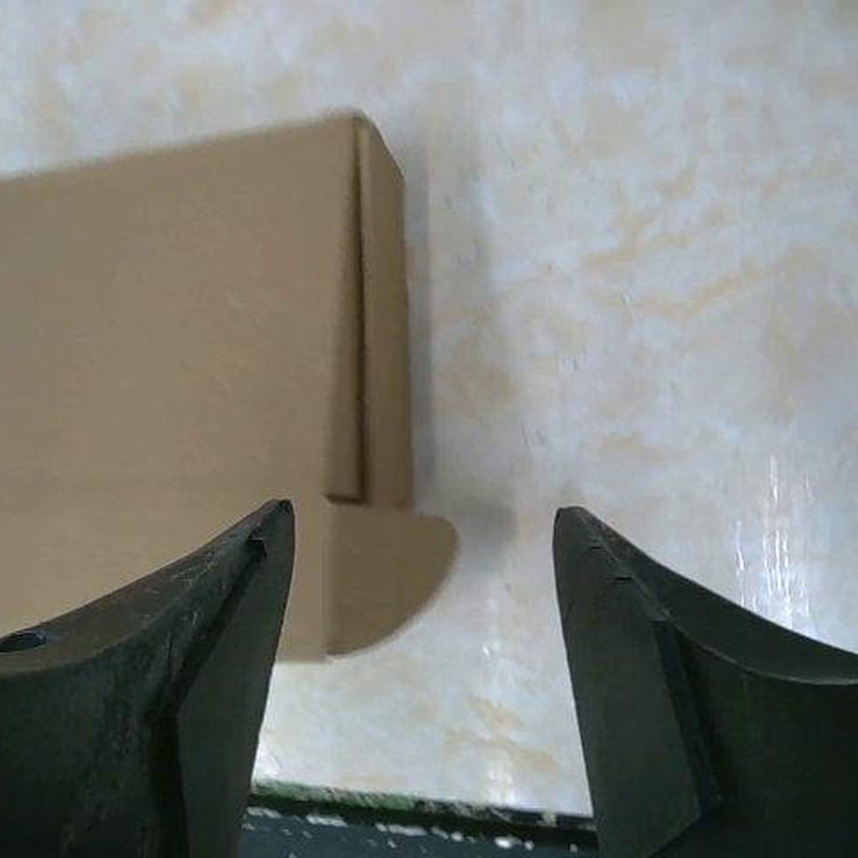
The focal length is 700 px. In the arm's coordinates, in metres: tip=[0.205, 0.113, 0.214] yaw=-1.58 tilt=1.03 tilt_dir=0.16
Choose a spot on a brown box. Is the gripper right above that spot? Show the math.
Brown box: at (145, 344)
Spot straight below the gripper: (532, 530)
Error right in the image ≈ -0.156 m
Error up in the image ≈ 0.080 m
Image right, in the arm's axes = (cos(yaw), sin(yaw)) = (cos(-1.58), sin(-1.58)) = (-0.009, -1.000)
Image up, in the arm's axes = (-sin(yaw), cos(yaw)) = (1.000, -0.009)
Move = error right × image right + error up × image up = -0.156 × (-0.009, -1.000) + 0.080 × (1.000, -0.009) = (0.081, 0.155) m
Target = tip + move = (0.205, 0.113) + (0.081, 0.155) = (0.286, 0.268) m
Length of the move = √(0.081² + 0.155²) = 0.175 m
Lined up (within 0.02 m)? 0.175 ≥ 0.02, so no
